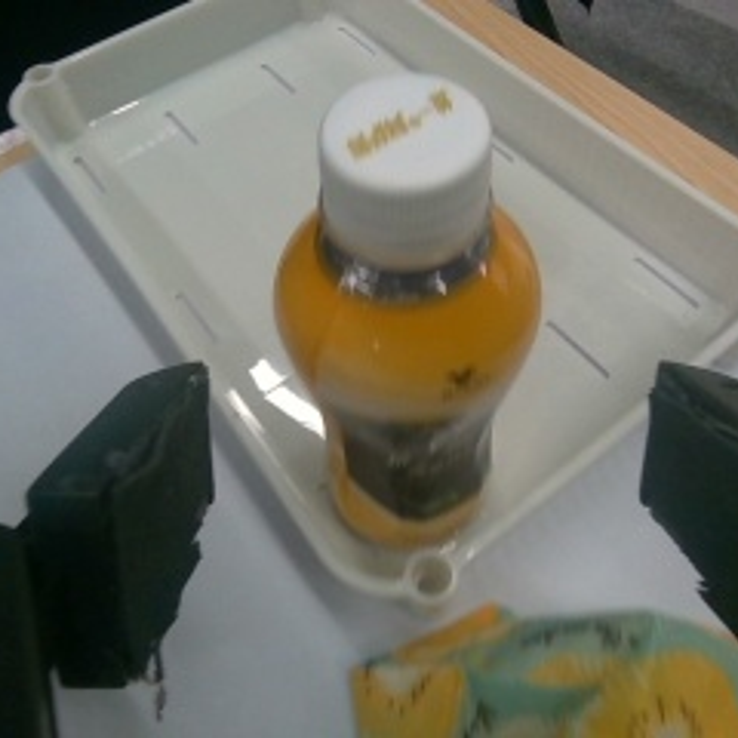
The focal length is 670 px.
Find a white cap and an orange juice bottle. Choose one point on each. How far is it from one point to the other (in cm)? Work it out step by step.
White cap: pixel (407, 127), depth ~ 11.7 cm
Orange juice bottle: pixel (407, 290), depth ~ 13.1 cm
Gap across the image ~ 2.7 cm
Depth gap = 13.1 - 11.7 = 1.4 cm
Total distance = sqrt(gap across the image**2 + depth gap**2) = sqrt(2.7**2 + 1.4**2) = 3.0 cm
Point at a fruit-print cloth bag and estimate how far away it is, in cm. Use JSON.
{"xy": [619, 674], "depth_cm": 16.5}
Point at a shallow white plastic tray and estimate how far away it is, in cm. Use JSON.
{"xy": [170, 118], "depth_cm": 36.9}
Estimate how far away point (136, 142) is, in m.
0.36
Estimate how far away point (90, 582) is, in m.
0.07
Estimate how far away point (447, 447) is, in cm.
16.7
